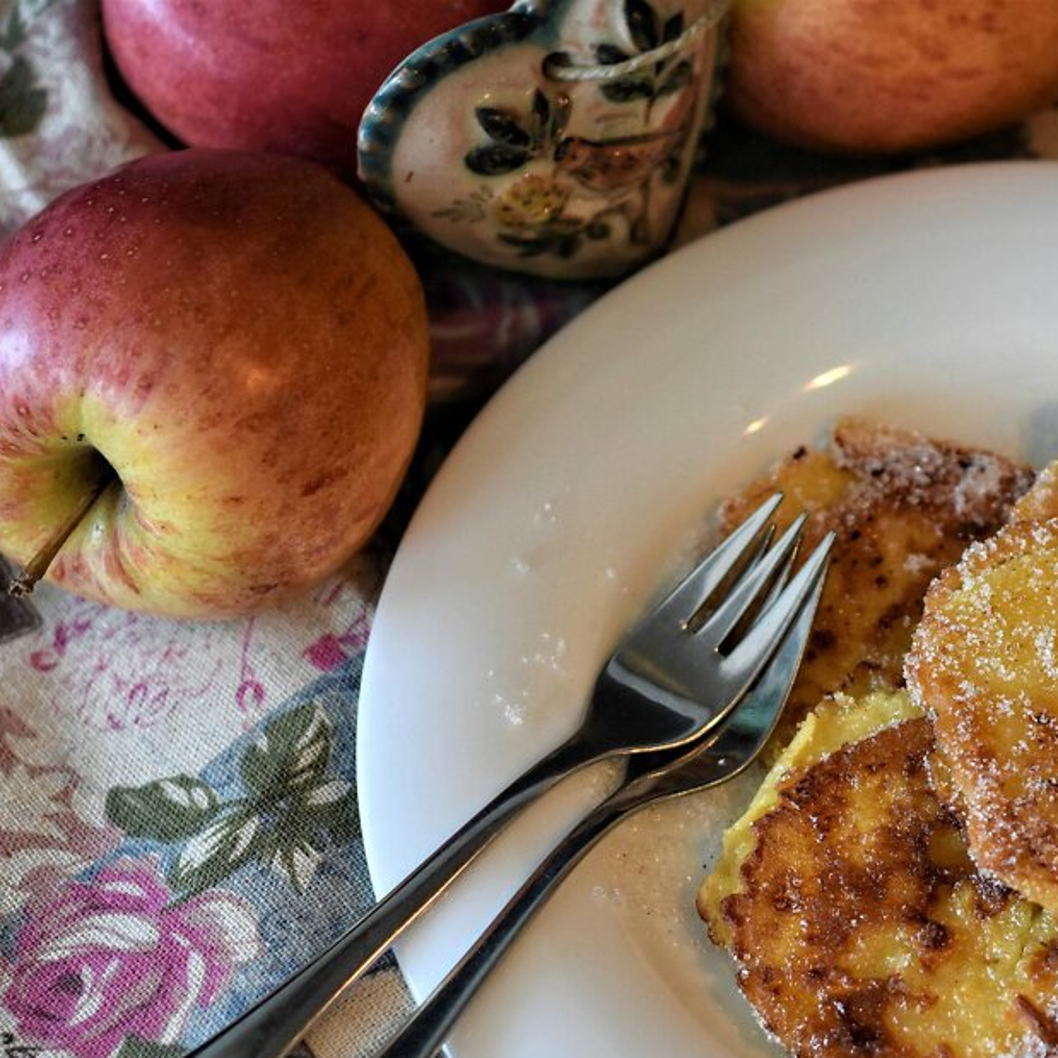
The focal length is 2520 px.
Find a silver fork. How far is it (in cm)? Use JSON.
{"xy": [616, 718], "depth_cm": 45.2}
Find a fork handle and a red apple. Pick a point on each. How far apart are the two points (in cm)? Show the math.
Fork handle: at (327, 973), depth ≈ 41.9 cm
Red apple: at (193, 382), depth ≈ 42.9 cm
Offset across the image ≈ 10.2 cm
Depth offset = 42.9 - 41.9 = 1.0 cm
Total distance = √(offset across the image² + depth offset²) = √(10.2² + 1.0²) = 10.2 cm
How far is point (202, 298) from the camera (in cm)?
43.4
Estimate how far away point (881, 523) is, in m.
0.47
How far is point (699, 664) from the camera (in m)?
0.46
